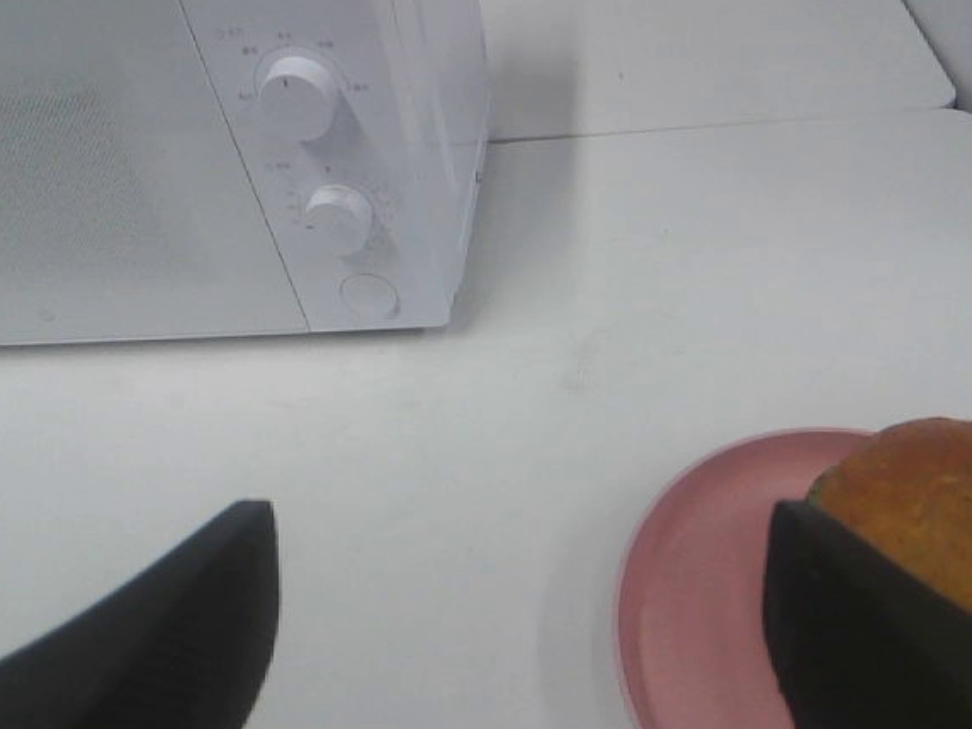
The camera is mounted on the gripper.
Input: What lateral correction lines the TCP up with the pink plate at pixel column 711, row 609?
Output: Roughly 8.9 centimeters to the right for the pink plate at pixel column 711, row 609.
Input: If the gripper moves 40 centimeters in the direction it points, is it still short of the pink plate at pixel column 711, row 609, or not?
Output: No
